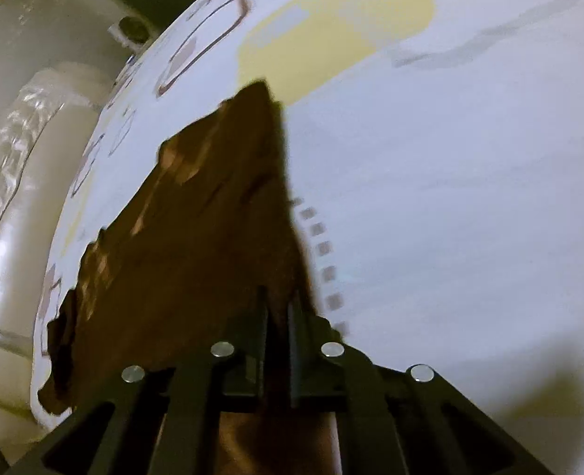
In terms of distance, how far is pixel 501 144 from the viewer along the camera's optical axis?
0.276 ft

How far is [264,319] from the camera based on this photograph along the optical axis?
0.095 meters

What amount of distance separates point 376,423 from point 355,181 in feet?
0.319

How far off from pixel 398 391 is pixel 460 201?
0.067 m

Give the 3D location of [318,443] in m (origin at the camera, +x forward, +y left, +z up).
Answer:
(0.095, -0.012, -0.083)

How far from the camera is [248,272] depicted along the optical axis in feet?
0.440

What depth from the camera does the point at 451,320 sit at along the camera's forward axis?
81mm

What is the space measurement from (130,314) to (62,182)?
3.830 ft

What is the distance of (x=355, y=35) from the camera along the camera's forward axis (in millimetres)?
158

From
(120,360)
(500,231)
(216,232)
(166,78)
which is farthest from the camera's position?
(166,78)

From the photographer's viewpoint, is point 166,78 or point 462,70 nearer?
point 462,70

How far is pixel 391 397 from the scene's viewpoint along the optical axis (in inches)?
2.51

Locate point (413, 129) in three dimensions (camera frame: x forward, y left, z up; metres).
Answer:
(0.112, -0.053, 0.046)

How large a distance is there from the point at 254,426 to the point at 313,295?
0.212 feet

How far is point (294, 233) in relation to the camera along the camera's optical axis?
5.33 inches

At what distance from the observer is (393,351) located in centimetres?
8.9

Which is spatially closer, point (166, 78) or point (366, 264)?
point (366, 264)

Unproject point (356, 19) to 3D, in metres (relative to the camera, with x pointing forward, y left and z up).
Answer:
(0.163, -0.049, 0.157)

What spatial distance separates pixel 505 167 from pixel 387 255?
0.057 m

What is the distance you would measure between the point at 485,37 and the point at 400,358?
15.5cm

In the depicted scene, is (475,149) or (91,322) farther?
(91,322)

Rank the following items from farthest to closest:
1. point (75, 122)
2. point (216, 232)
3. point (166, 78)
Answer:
point (75, 122) → point (166, 78) → point (216, 232)

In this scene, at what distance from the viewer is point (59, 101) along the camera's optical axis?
1.022 meters
